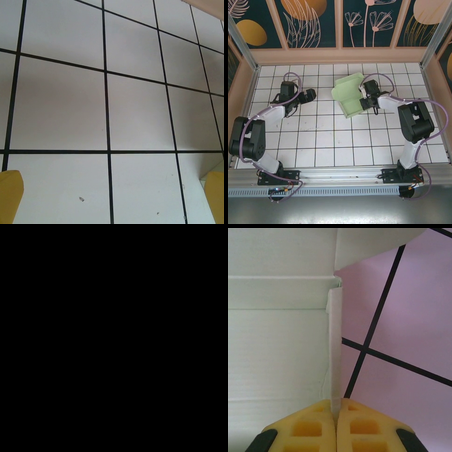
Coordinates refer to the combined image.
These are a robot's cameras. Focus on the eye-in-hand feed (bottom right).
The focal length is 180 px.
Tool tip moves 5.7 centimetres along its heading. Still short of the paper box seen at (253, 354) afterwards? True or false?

false

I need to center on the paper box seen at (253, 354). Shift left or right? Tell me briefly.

Relative to the end effector, the paper box seen at (253, 354) falls on the left.

